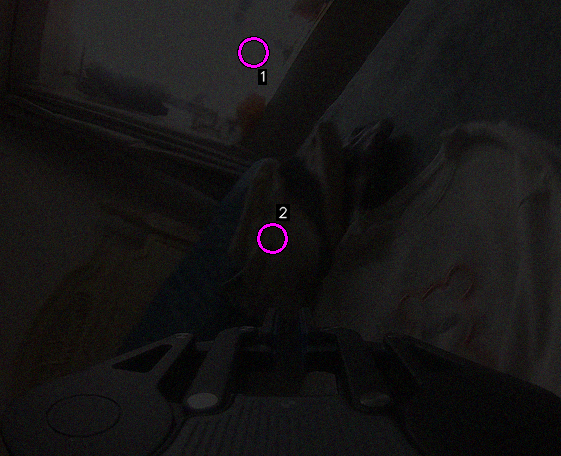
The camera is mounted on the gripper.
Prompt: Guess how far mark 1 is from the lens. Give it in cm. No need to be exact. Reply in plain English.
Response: Approximately 195 centimeters.

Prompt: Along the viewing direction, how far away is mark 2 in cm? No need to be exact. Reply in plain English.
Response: Depth: 55 centimeters.

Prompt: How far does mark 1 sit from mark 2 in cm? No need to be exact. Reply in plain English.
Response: Around 195 centimeters.

